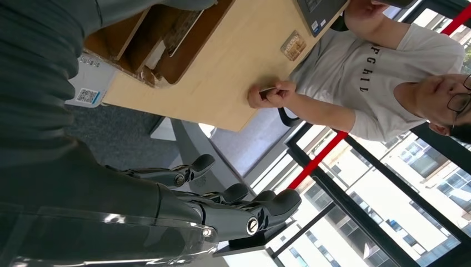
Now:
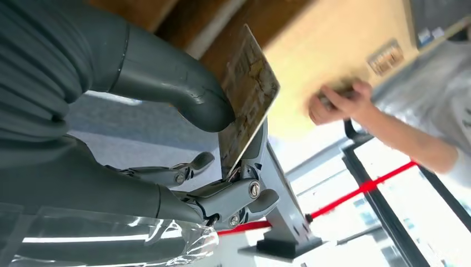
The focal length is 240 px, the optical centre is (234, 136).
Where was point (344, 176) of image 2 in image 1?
[293, 167]
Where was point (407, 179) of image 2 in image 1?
[343, 156]
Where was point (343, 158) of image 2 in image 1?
[287, 150]
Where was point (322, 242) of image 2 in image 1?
[288, 225]
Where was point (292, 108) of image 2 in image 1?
[232, 98]
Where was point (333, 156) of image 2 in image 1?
[279, 151]
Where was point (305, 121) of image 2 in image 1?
[246, 109]
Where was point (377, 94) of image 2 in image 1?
[298, 81]
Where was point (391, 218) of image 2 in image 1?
[339, 193]
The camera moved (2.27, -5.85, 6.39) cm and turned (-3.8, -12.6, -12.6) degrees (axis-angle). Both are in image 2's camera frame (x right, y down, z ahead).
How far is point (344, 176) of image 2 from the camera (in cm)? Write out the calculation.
Match in image 1: (293, 167)
Lens distortion: small
Without the rotation = (293, 167) rotated by (3.8, 12.6, 12.6) degrees = (345, 172)
Parallax in y = 172 - 176 = -4 px, too small to triangulate
Estimated depth ≈ 378.6 cm
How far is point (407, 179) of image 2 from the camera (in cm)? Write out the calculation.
Match in image 1: (343, 156)
Lens distortion: small
Without the rotation = (343, 156) rotated by (3.8, 12.6, 12.6) degrees = (407, 174)
Parallax in y = 174 - 179 = -5 px, too small to triangulate
Estimated depth ≈ 325.5 cm
